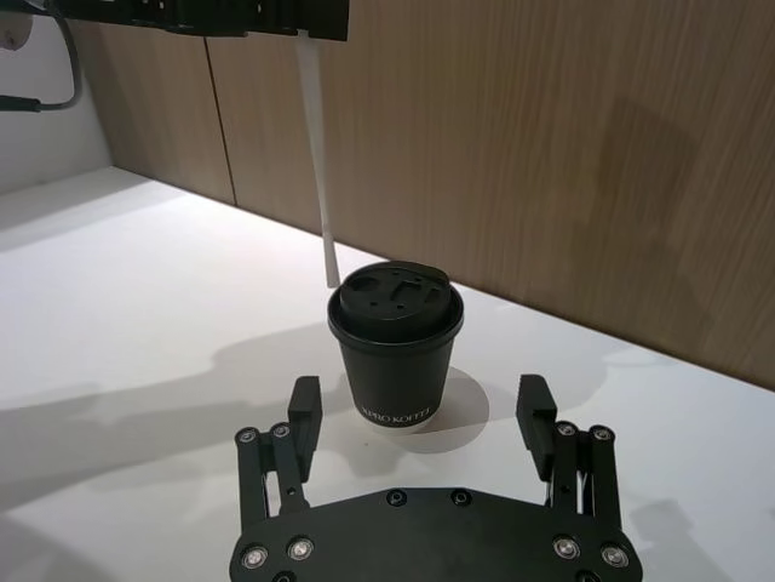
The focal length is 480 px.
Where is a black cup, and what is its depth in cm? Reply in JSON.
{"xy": [394, 312], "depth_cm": 28.9}
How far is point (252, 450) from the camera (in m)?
0.143
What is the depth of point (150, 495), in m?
0.306
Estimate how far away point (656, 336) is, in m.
0.412
